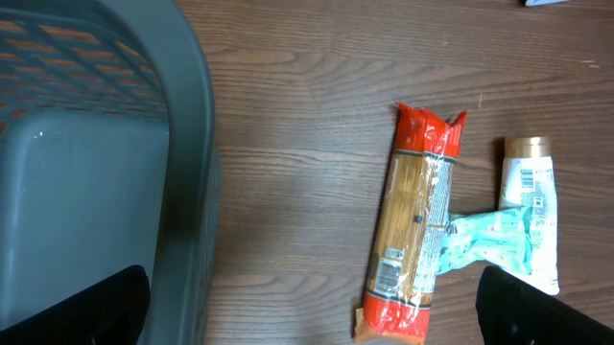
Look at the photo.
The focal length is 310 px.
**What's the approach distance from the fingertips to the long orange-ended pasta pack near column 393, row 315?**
Something like 19.1 centimetres.

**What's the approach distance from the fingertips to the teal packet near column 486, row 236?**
Something like 24.4 centimetres.

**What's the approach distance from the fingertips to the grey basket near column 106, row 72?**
Something like 15.4 centimetres.

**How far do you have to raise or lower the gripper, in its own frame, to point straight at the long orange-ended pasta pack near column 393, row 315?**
Move 24.8 centimetres down.

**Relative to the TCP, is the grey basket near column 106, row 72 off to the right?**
No

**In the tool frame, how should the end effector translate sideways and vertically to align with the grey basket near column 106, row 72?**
The in-plane displacement from the gripper axis to the grey basket near column 106, row 72 amounts to 14.1 centimetres to the left and 4.1 centimetres up.

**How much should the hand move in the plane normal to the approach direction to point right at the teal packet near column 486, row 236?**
It's 22.4 centimetres to the right and 16.9 centimetres down.

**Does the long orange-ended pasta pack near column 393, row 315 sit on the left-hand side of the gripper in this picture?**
No

